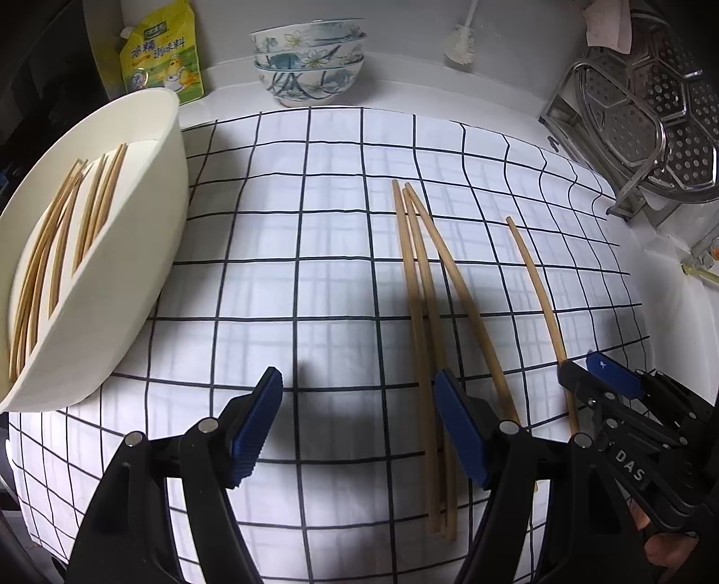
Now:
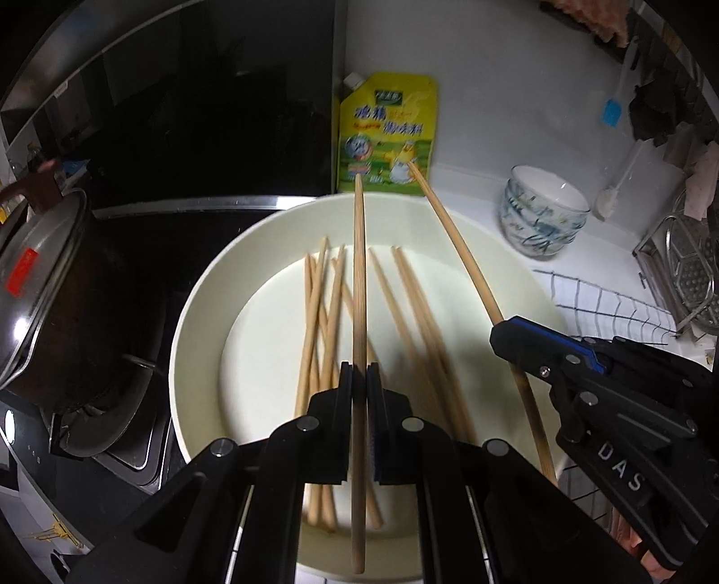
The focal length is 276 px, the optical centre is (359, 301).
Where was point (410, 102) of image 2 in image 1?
[172, 24]
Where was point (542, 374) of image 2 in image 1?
on the gripper
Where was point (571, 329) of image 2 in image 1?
[344, 167]
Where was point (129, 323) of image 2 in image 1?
out of view
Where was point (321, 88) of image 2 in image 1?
[86, 54]
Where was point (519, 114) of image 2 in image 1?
out of view
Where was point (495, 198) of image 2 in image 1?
hidden
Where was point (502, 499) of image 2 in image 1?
on the gripper
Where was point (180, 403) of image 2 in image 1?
out of view
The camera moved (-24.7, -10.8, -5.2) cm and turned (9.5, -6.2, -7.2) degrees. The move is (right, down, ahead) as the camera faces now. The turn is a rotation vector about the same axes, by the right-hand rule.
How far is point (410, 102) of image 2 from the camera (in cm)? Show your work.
In image 1: (172, 24)
Lens distortion: too large to triangulate
Depth ≈ 28.1 cm
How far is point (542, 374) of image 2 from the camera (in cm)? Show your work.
In image 1: it moves with the camera, so can't triangulate
Depth ≈ 9.9 cm
